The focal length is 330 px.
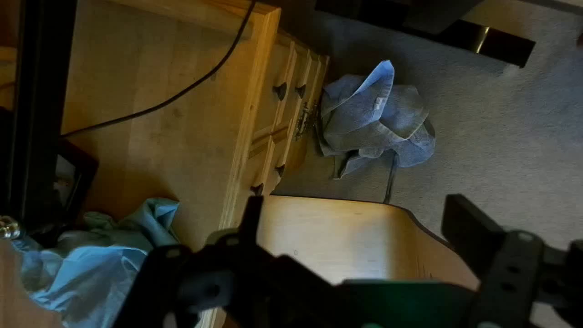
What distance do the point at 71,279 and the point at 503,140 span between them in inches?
46.99

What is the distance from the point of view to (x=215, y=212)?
1.677 feet

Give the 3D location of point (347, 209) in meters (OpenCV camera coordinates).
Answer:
(0.135, 0.109, 0.838)

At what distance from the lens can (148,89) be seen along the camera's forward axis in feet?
1.565

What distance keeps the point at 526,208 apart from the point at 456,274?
0.787 metres

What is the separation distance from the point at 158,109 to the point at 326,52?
0.773 metres

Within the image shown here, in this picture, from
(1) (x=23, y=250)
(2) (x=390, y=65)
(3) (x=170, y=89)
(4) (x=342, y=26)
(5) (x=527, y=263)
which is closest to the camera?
(5) (x=527, y=263)

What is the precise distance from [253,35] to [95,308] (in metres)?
0.474

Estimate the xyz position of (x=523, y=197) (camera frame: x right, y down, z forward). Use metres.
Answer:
(0.752, 0.103, 1.098)

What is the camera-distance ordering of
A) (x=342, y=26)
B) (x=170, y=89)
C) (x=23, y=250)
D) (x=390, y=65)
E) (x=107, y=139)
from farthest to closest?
1. (x=342, y=26)
2. (x=390, y=65)
3. (x=23, y=250)
4. (x=107, y=139)
5. (x=170, y=89)

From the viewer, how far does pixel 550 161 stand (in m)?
1.058

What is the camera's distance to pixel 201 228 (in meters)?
0.523

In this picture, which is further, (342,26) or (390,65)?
(342,26)

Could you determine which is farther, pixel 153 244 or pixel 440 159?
pixel 440 159

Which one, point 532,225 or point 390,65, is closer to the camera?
point 390,65

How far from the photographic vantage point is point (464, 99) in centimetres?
106.8

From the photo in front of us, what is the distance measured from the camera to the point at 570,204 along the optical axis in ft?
3.524

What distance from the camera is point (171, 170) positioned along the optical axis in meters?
0.507

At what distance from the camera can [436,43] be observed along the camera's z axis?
1.047 metres

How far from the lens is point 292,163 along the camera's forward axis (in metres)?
0.951

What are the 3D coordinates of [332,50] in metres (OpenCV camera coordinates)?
(0.128, -0.387, 1.120)

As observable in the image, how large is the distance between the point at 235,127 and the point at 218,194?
0.350 ft

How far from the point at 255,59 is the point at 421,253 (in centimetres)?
50.3
